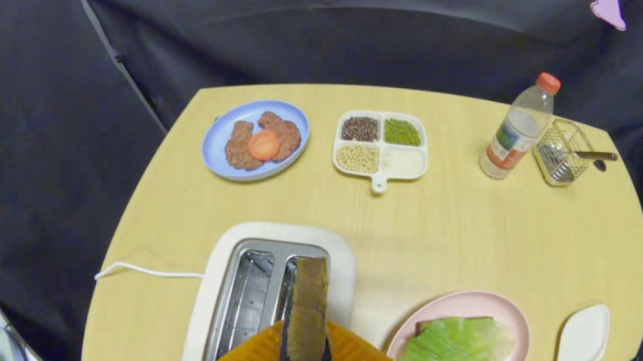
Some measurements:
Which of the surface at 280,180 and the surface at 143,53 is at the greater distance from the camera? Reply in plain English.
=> It's the surface at 143,53.
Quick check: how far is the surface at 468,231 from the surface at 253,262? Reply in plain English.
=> Approximately 32 cm.
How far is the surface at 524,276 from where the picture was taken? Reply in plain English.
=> About 31 cm.
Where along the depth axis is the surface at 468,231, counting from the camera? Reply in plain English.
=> Roughly 38 cm from the viewpoint.
